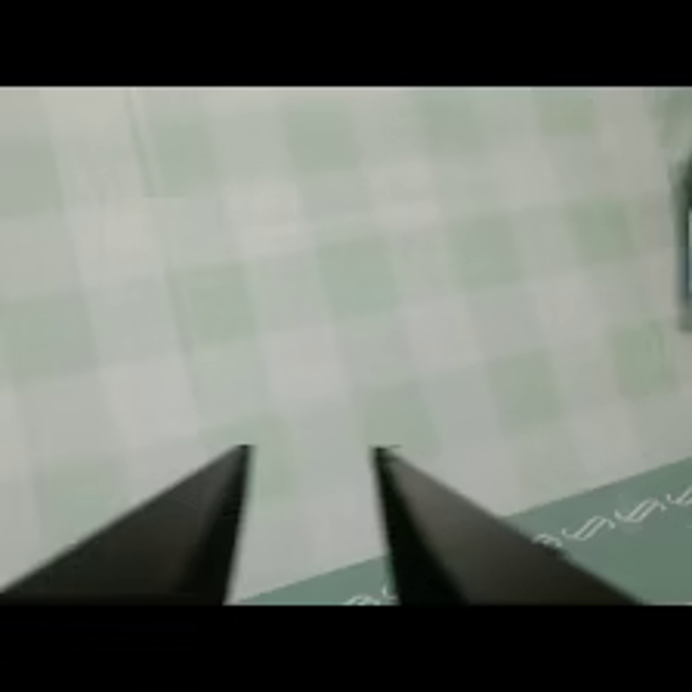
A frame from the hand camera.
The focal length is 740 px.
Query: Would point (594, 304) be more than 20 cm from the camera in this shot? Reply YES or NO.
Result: YES.
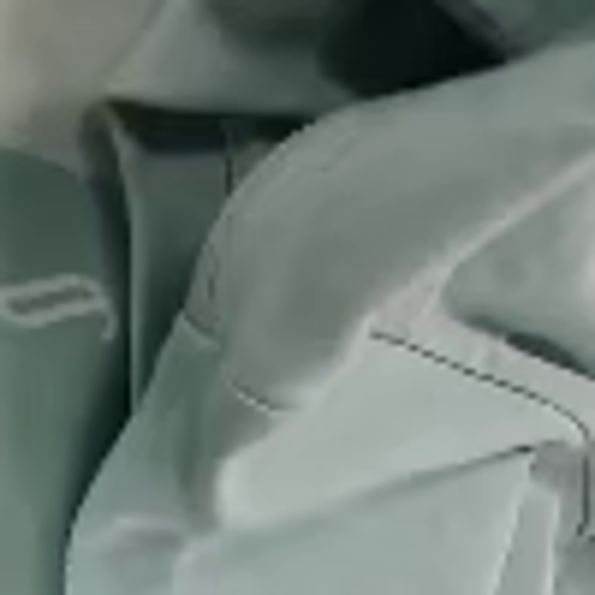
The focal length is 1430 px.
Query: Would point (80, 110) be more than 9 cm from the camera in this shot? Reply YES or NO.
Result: YES.
